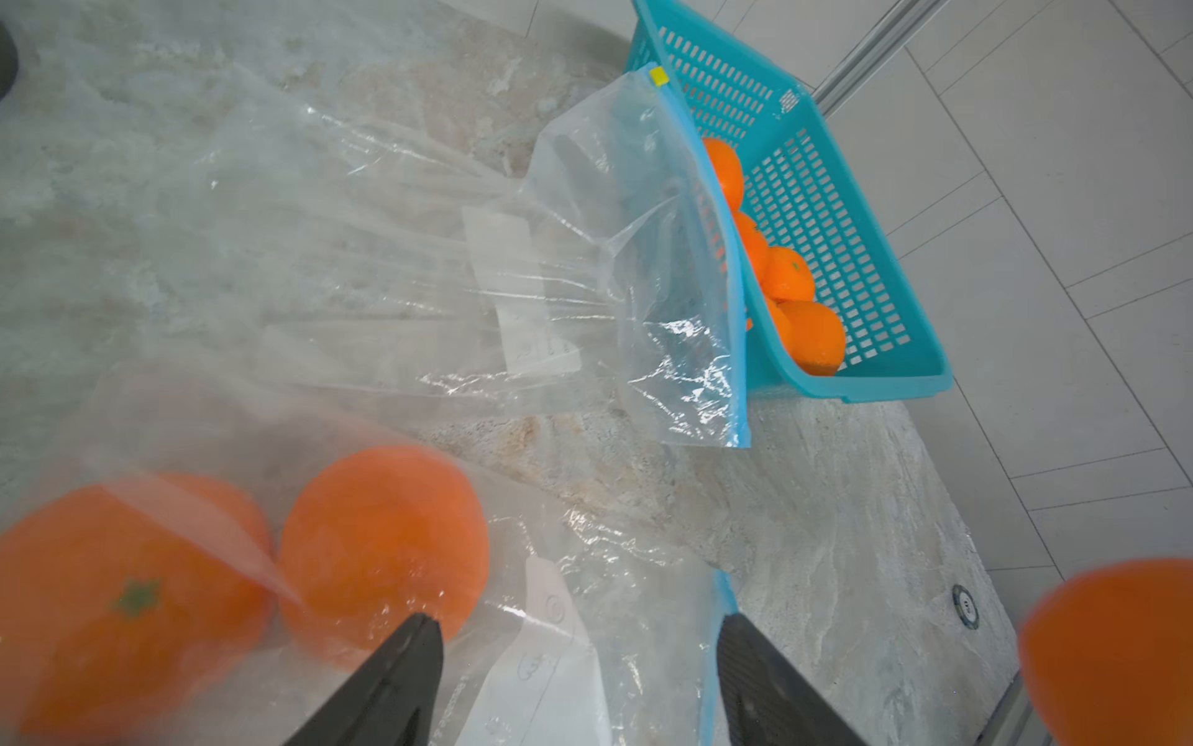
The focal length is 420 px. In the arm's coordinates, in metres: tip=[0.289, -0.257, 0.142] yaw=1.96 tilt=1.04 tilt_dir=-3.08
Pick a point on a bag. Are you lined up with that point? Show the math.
Bag: at (374, 268)
Going straight down, the gripper lands at: (450, 620)
Gap right in the picture ≈ -0.069 m
Gap up in the picture ≈ 0.171 m
Picture right, in the arm's axes = (cos(yaw), sin(yaw)) = (cos(1.96), sin(1.96)) = (-0.379, 0.925)
Picture up, in the arm's axes = (-sin(yaw), cos(yaw)) = (-0.925, -0.379)
Move = gap right × picture right + gap up × picture up = -0.069 × (-0.379, 0.925) + 0.171 × (-0.925, -0.379) = (-0.132, -0.129) m
Target = tip + move = (0.289, -0.257) + (-0.132, -0.129) = (0.157, -0.386) m
Length of the move = √((-0.132)² + (-0.129)²) = 0.185 m
Lined up (within 0.02 m)? 0.185 ≥ 0.02, so no
